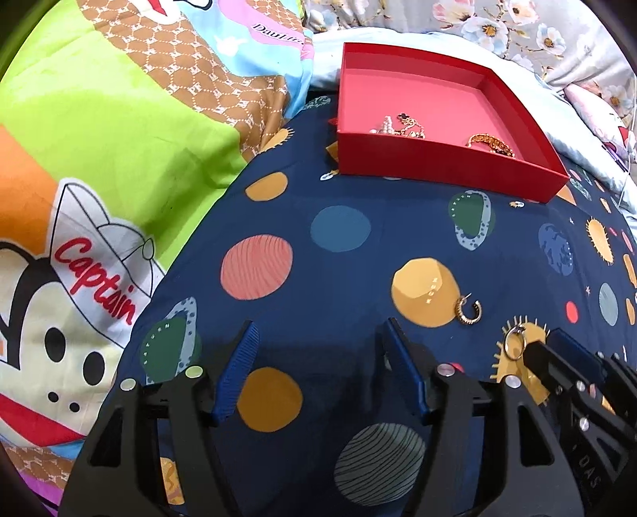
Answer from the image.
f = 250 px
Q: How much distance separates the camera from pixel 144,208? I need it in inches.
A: 5.2 inches.
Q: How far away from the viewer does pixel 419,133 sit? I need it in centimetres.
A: 22.0 centimetres.
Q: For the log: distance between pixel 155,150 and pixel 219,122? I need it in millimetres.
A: 80 millimetres.
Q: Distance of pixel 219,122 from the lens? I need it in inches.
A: 7.6 inches.
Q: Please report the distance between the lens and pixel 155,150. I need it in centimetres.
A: 13.6 centimetres.
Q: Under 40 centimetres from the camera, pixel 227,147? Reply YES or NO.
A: YES.
